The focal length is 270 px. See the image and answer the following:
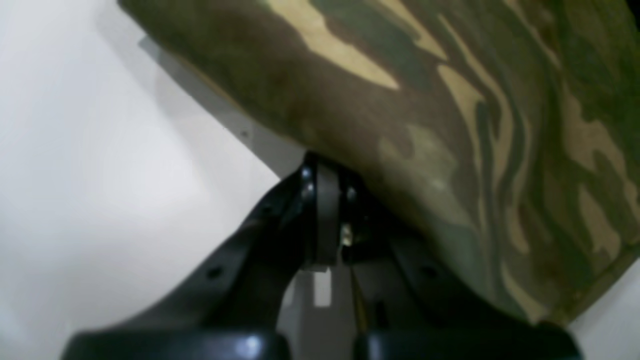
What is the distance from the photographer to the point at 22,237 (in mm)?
107

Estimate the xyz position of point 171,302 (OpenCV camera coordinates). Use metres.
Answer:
(-0.031, 0.024, 0.054)

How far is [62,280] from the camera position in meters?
0.109

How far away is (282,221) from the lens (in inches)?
3.19

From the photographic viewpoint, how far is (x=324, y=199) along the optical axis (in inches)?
3.57

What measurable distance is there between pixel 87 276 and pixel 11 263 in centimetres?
2.9

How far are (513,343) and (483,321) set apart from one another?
0.013m

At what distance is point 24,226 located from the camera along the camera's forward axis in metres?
0.107

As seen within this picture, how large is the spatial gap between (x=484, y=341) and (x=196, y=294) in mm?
53

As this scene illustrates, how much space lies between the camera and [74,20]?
4.25 inches

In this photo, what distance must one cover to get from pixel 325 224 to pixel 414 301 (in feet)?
0.135

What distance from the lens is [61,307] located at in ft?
0.357

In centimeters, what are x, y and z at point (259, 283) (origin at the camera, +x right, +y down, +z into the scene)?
(-1.7, 2.6, 7.1)

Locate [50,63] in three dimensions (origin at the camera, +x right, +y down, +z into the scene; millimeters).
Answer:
(-109, -47, 106)

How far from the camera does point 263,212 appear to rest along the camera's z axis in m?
0.084

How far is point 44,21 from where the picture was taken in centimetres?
10.6
